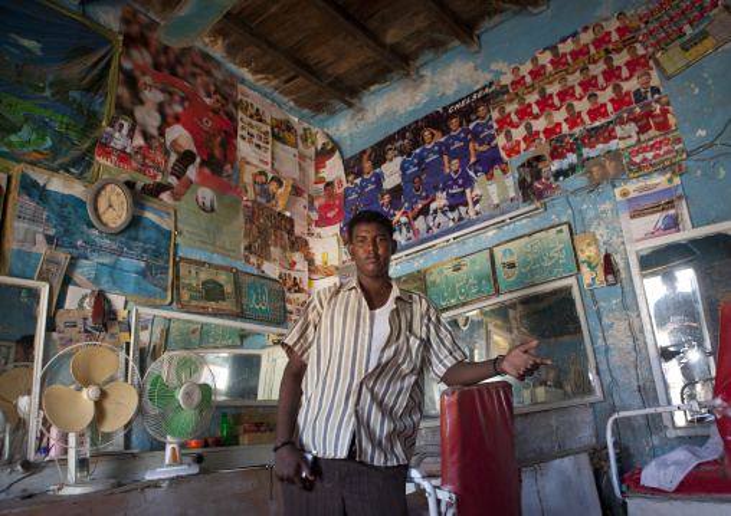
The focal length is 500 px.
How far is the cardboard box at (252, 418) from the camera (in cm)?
352.7
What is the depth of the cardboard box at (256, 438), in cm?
344.3
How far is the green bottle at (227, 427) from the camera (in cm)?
334.4
